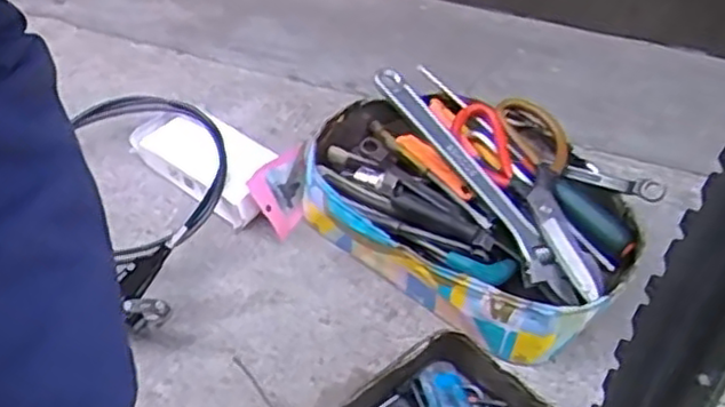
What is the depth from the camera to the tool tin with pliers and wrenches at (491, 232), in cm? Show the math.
Edge pixels: (344, 107), (614, 297)
Physical size across the line of sight ≈ 31.8 cm
Apparent size = √((614 − 344)² + (297 − 107)²) = 330 px
Focal length ≈ 780 px
Distance from the camera = focal length × physical size / apparent size = 780 × 31.8 / 330 = 75.2 cm
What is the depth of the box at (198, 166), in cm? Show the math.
Edge pixels: (139, 126), (258, 213)
Physical size across the line of sight ≈ 15.2 cm
Apparent size = √((258 − 139)² + (213 − 126)²) = 147 px
Distance from the camera = focal length × physical size / apparent size = 780 × 15.2 / 147 = 80.7 cm
